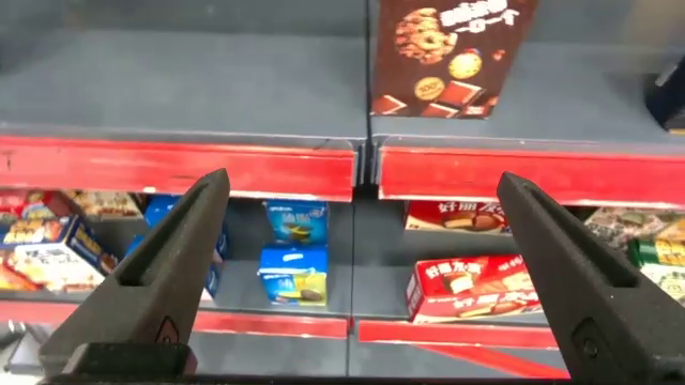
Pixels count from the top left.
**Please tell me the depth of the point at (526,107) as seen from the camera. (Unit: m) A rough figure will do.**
Approx. 0.28 metres

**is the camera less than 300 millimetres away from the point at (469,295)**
No

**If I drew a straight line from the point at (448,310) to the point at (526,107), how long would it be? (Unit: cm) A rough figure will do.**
Approx. 38 centimetres

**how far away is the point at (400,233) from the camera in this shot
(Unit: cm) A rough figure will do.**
Approx. 70 centimetres

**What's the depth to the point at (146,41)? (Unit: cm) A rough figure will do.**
Approx. 34 centimetres

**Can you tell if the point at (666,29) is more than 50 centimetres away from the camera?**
No

